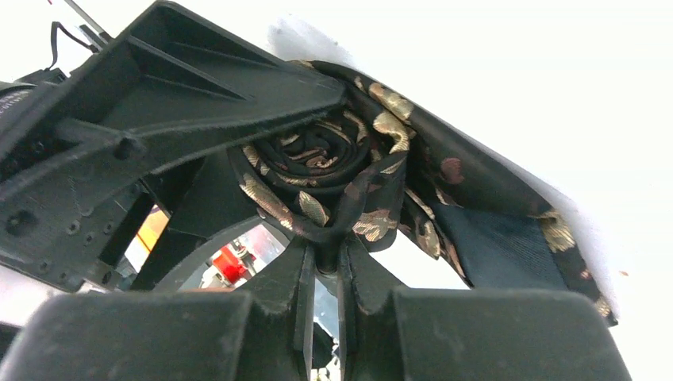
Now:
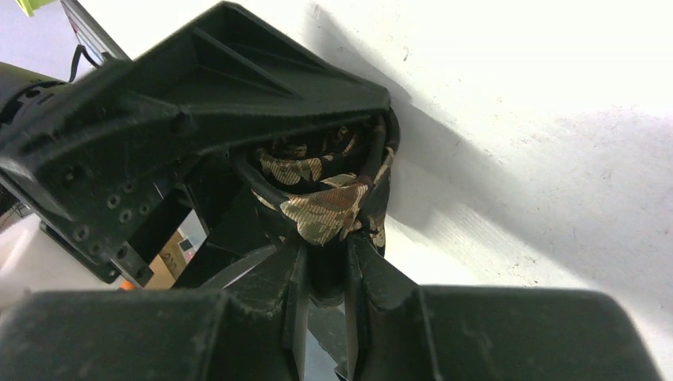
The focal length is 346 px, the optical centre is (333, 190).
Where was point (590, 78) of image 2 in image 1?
[493, 69]
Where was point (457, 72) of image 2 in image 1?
[382, 58]
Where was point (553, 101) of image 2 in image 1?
[466, 89]
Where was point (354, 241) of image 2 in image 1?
on the gripper
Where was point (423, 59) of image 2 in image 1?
[351, 45]
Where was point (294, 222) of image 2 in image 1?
moved
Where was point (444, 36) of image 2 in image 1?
[363, 23]
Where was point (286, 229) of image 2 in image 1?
moved
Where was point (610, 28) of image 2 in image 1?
[502, 22]
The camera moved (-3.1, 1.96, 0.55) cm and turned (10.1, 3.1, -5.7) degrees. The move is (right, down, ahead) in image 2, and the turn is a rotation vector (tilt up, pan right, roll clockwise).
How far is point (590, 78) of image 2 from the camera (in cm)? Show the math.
Same point in image 1: (493, 69)
Lens distortion: small
Corrected for the turn = (493, 69) rotated by (-10.1, -3.1, 5.7) degrees = (473, 150)
Shift in x = 473 - 590 = -117 px
Pixels from centre = 473 - 333 = 140 px
Depth = (focal length * move right - pixels from centre * move ahead) / shift = (346 * (-3.1) - 140 * 0.55) / (-117) = (-1072.6 - 77) / (-117) = -1149.6 / (-117) = 9.8 cm
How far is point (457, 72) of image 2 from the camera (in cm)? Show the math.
Same point in image 1: (382, 58)
Lens distortion: small
Corrected for the turn = (382, 58) rotated by (-10.1, -3.1, 5.7) degrees = (370, 129)
Shift in x = 370 - 457 = -87 px
Pixels from centre = 370 - 333 = 37 px
Depth = (focal length * move right - pixels from centre * move ahead) / shift = (346 * (-3.1) - 37 * 0.55) / (-87) = (-1072.6 - 20.35) / (-87) = -1092.95 / (-87) = 12.6 cm
